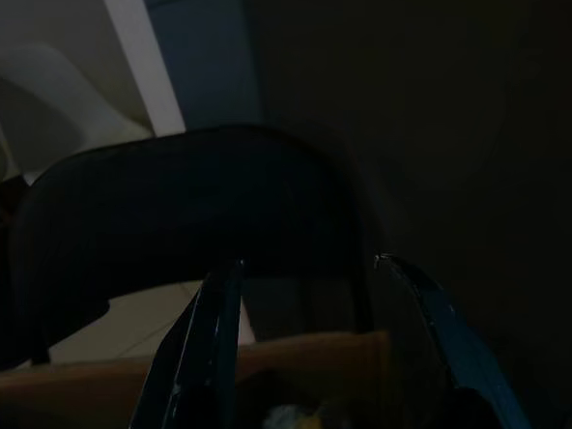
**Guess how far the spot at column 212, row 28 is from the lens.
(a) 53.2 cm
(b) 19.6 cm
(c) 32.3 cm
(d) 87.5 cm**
(a) 53.2 cm

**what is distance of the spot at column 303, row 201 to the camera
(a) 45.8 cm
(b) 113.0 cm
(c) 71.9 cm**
(a) 45.8 cm

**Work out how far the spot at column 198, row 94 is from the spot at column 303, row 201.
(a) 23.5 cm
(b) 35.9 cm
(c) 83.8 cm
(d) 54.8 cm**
(a) 23.5 cm

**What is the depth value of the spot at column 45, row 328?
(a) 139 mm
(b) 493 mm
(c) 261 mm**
(b) 493 mm

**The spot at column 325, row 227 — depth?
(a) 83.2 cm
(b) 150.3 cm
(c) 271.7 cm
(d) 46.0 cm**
(d) 46.0 cm

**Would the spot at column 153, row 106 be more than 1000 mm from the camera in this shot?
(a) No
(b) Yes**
(a) No

